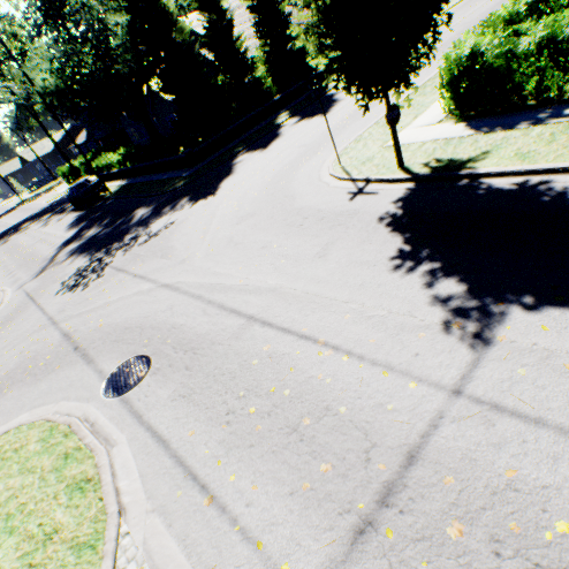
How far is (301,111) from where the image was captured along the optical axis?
23.5 m

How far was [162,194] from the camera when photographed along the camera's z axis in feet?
67.5

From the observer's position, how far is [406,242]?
730 cm

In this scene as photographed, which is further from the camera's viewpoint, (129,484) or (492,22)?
(492,22)

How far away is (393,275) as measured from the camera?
6.60m

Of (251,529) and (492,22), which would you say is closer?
(251,529)

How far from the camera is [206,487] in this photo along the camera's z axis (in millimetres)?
4578

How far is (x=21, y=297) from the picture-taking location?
1572cm

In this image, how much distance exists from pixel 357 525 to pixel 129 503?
3223mm

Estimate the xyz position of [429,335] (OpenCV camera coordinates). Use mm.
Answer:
(2046, 737, 5147)

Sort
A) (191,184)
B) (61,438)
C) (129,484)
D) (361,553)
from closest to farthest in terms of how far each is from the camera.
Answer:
1. (361,553)
2. (129,484)
3. (61,438)
4. (191,184)

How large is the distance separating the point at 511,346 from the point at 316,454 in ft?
9.07

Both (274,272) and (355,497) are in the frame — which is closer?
(355,497)

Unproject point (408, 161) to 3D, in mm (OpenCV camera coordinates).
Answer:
(3332, -3254, 10175)

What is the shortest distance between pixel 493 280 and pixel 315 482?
3909 millimetres

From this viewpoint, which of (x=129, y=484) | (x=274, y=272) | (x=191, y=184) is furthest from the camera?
(x=191, y=184)

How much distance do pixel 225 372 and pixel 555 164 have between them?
733 cm

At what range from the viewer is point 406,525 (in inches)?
132

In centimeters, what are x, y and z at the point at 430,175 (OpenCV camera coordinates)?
(347, -255, 897)

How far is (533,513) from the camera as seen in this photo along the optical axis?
10.00 feet

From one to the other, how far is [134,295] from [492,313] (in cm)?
925

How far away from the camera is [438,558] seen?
305 centimetres

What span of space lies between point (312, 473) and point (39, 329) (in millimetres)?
11119
